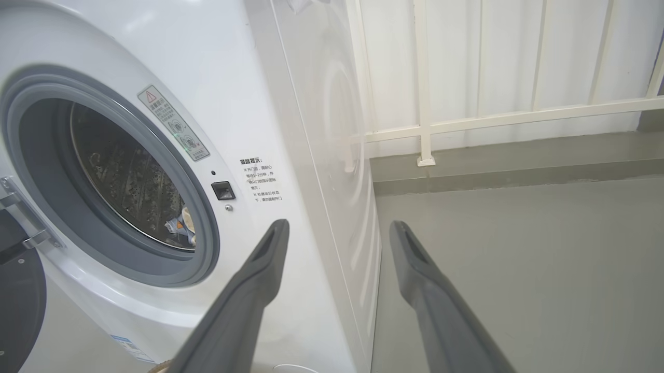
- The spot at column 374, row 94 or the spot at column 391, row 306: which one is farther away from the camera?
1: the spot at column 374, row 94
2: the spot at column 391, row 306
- 1
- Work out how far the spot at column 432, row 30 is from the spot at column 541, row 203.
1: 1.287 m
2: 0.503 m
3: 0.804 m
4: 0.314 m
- 2
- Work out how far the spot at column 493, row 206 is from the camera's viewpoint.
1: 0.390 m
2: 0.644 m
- 2
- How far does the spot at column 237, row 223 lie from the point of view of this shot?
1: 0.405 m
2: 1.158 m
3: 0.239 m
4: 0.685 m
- 3
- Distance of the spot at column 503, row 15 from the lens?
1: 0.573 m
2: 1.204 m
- 1
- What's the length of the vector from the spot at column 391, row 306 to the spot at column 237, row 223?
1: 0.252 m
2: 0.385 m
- 2
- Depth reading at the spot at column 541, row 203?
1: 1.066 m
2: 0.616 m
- 2
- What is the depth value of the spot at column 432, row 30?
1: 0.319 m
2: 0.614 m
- 2
